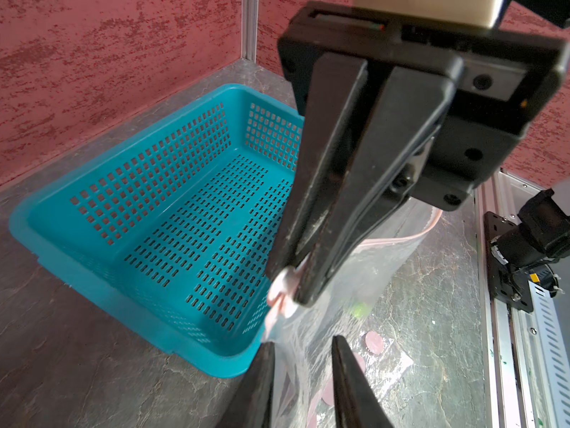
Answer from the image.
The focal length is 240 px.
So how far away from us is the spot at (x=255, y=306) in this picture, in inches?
12.7 in.

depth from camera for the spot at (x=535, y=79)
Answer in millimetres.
70 mm.

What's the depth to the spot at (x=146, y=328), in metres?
0.200 m.

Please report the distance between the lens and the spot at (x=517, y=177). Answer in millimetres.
600 mm.

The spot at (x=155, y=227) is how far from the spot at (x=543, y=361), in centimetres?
60.7 cm.

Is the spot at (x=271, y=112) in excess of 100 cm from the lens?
No.

